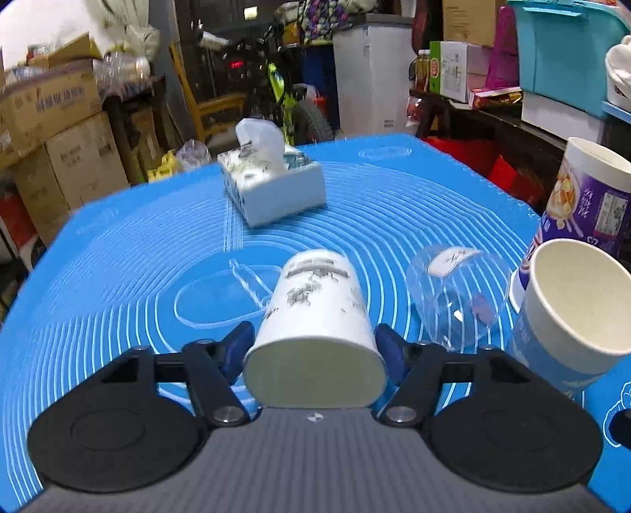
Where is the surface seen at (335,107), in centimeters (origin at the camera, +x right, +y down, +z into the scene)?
(13.6, -103.2, 183.3)

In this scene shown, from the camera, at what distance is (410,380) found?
73mm

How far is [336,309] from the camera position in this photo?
0.119 metres

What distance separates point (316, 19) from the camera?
1.459 meters

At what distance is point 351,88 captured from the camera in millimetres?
1472

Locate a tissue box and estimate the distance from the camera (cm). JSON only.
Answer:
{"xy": [272, 185], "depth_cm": 27.9}

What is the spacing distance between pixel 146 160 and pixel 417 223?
1464 mm

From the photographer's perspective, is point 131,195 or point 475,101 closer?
point 131,195

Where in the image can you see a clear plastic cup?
(453,292)

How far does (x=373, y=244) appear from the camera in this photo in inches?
10.12

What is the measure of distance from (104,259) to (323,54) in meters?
1.981

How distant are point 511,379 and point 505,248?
20.1 cm

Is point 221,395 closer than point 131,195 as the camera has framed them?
Yes

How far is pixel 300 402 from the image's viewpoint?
0.384 feet

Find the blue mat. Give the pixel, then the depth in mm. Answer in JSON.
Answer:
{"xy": [118, 276], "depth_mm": 260}

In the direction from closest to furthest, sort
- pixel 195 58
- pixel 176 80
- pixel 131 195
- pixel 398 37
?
pixel 131 195, pixel 398 37, pixel 176 80, pixel 195 58

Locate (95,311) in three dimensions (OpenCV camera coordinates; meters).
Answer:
(-0.211, 0.051, 0.221)

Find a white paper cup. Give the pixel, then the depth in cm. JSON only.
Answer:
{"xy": [315, 308], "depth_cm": 11.9}

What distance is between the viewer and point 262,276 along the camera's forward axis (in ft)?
0.784

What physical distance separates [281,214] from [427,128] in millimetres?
1025

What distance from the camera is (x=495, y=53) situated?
555 millimetres
